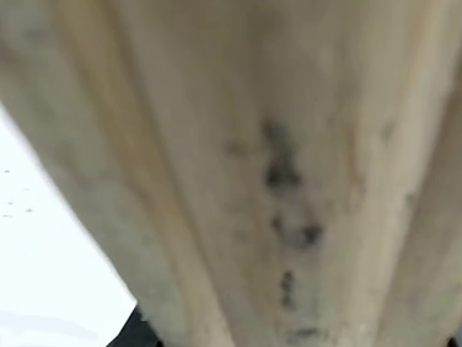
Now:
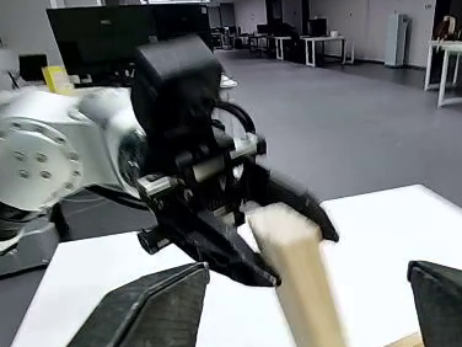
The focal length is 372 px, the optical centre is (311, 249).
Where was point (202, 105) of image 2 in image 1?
moved
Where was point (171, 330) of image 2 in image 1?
on the gripper
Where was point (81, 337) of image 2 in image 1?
on the gripper
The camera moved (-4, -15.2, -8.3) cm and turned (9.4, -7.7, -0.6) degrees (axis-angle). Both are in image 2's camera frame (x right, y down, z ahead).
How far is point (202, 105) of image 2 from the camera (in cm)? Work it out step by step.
Same point in image 1: it moved, so can't triangulate
Estimated depth ≈ 21.7 cm
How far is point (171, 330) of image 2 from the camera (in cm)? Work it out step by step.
Same point in image 1: it moves with the camera, so can't triangulate
Estimated depth ≈ 7.9 cm
